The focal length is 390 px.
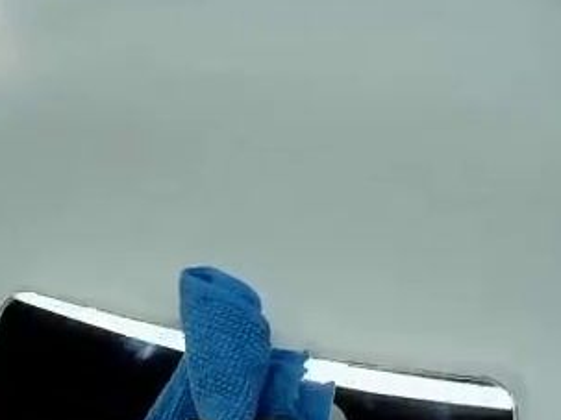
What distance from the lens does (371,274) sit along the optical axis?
0.507ft

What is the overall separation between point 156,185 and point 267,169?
0.179 feet

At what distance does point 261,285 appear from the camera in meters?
0.154

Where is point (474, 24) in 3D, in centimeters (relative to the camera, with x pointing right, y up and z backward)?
(15.7, 14.6, -25.4)

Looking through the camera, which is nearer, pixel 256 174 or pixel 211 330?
pixel 211 330

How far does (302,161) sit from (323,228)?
37 mm

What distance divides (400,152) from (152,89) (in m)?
0.149

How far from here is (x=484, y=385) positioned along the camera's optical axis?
0.123 metres

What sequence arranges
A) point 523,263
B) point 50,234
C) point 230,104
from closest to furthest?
point 523,263 < point 50,234 < point 230,104

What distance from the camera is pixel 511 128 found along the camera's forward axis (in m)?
0.195

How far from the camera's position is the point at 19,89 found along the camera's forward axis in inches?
9.82

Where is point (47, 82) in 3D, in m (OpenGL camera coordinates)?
(-0.172, 0.104, -0.248)

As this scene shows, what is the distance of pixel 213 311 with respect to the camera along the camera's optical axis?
0.362 feet

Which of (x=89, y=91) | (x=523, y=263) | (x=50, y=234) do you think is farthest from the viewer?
(x=89, y=91)

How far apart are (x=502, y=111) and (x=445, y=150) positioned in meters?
0.060

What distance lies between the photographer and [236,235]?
16.7cm

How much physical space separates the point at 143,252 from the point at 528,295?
0.572 ft

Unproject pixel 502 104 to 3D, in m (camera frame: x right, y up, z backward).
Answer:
(0.138, 0.067, -0.206)

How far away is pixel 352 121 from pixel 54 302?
0.171 meters

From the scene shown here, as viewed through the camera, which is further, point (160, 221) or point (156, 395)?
point (160, 221)

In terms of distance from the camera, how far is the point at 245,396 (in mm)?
97

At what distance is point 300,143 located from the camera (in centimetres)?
19.3

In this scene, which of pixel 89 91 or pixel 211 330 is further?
pixel 89 91
